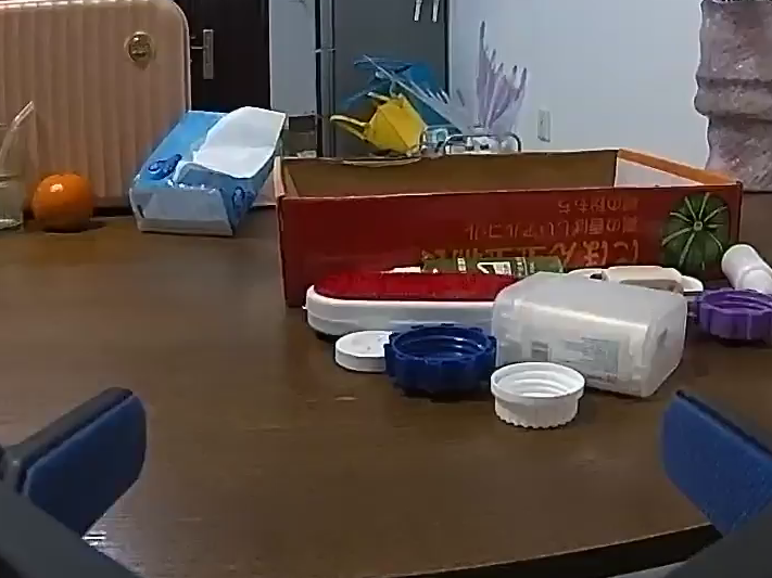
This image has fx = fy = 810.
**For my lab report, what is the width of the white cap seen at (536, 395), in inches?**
1.5 inches

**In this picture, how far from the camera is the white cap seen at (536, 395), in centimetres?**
33.3 centimetres

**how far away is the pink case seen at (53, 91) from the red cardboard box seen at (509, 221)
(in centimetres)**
52.8 centimetres

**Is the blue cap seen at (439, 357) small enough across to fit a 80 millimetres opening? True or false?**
true

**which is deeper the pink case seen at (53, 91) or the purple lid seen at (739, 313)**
the pink case

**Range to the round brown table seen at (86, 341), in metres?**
0.442 metres

